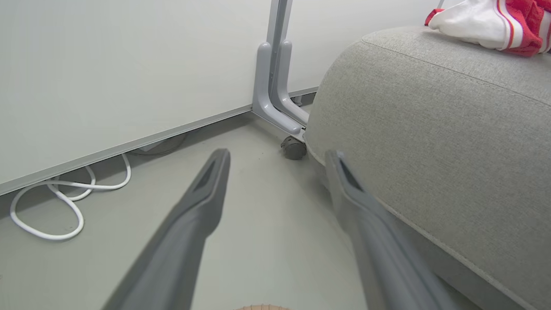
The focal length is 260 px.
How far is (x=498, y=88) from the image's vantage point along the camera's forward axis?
0.876 feet

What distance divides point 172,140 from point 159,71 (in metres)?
0.215

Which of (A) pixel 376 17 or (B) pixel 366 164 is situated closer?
(B) pixel 366 164

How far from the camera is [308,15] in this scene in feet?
2.136

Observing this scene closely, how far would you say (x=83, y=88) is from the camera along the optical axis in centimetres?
39.2

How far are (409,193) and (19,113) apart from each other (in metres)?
0.560

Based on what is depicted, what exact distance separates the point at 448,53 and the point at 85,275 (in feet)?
1.948

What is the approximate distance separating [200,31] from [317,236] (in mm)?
448

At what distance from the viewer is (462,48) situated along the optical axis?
316 millimetres

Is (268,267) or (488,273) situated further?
(268,267)

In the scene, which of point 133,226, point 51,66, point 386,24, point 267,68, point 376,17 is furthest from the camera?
point 386,24

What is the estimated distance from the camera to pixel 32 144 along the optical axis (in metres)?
0.383

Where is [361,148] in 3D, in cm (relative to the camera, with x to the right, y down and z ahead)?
(13.4, -1.0, 39.3)

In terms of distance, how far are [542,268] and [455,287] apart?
0.442 feet

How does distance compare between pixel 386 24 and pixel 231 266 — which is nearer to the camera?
pixel 231 266

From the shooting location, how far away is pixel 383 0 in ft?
2.781

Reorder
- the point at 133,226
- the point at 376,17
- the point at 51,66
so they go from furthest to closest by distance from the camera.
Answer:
the point at 376,17, the point at 133,226, the point at 51,66

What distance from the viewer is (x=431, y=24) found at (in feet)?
1.163

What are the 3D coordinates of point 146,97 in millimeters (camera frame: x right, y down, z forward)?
(-237, -107, 472)

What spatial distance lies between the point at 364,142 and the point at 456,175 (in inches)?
5.00

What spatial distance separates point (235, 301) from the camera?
0.384 m

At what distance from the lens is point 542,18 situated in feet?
0.920

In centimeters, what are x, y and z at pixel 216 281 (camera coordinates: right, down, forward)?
(-8.9, 19.3, 40.4)
